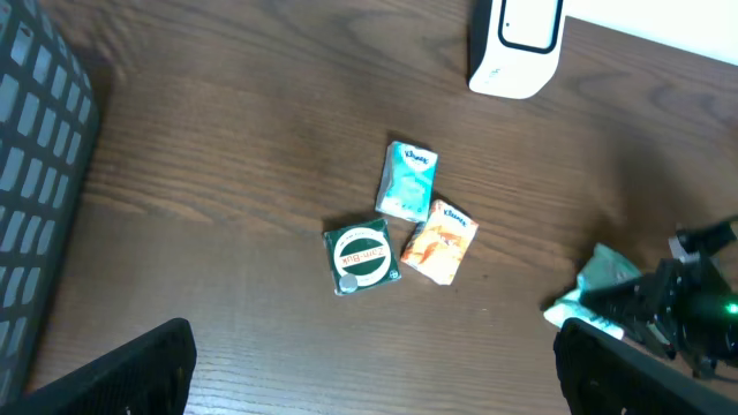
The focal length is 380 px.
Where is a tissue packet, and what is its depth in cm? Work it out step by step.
Position in the image: (406, 188)
Edges: (400, 217), (415, 146)
Size in the image = sqrt((415 - 400)**2 + (217 - 146)**2) = 73 px
Actual size ~ 7.6 cm
Depth = focal length * actual size / size in the image = 380 * 7.6 / 73 = 39.6 cm
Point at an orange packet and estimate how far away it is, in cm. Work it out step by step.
Position in the image: (436, 248)
Edges: (423, 273), (458, 211)
Size in the image = sqrt((458 - 423)**2 + (273 - 211)**2) = 71 px
Actual size ~ 7.4 cm
Depth = focal length * actual size / size in the image = 380 * 7.4 / 71 = 39.6 cm
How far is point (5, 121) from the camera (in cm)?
22.1
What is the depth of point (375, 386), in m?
0.366
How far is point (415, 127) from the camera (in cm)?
42.9
